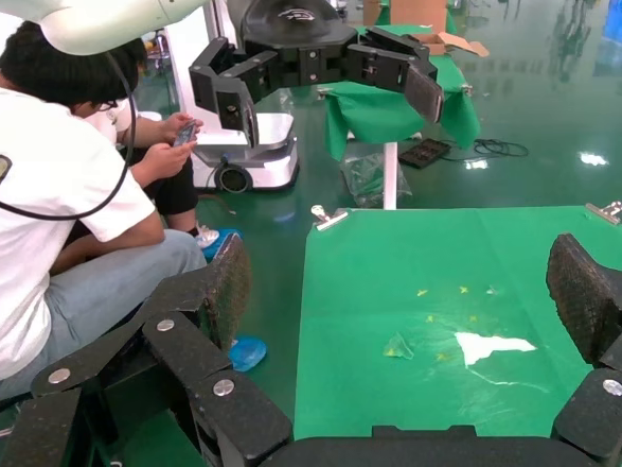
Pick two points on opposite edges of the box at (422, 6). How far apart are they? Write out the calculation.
True size ≈ 32.9 cm
Edge pixels: (390, 6), (446, 6)
Size in pixels = 446 − 390 = 56 px
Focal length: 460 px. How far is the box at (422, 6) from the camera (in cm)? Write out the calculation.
Distance = focal length × true size / size in pixels = 460 × 32.9 / 56 = 270.2 cm
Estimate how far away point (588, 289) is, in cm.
12.0
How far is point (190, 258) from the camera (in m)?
1.131
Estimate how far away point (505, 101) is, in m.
3.057
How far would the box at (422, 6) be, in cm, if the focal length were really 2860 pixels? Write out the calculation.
Distance = focal length × true size / size in pixels = 2860 × 32.9 / 56 = 1680.2 cm
